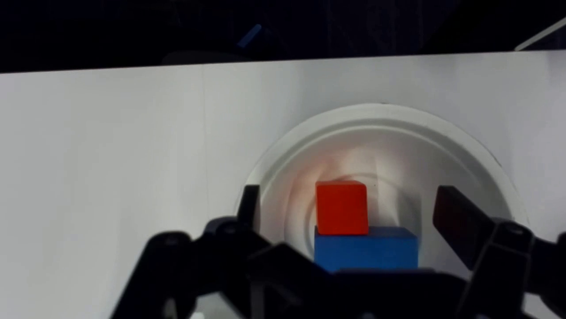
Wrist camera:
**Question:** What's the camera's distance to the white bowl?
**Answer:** Roughly 19.4 centimetres.

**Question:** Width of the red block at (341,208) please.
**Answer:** Roughly 3.0 centimetres.

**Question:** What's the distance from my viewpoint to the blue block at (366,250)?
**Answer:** Roughly 19.4 centimetres.

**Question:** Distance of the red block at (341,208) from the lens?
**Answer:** Roughly 19.7 centimetres.

